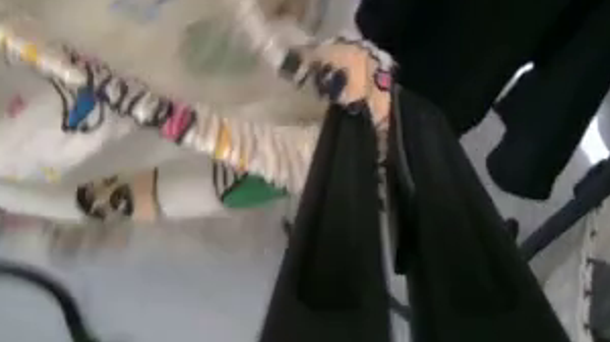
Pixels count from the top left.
From the viewpoint of this photo, pixel (425, 47) is 65 centimeters away.
From where the picture was taken, pixel (147, 304) is about 108 centimeters away.
The picture puts pixel (592, 318) at a depth of 98 centimeters.
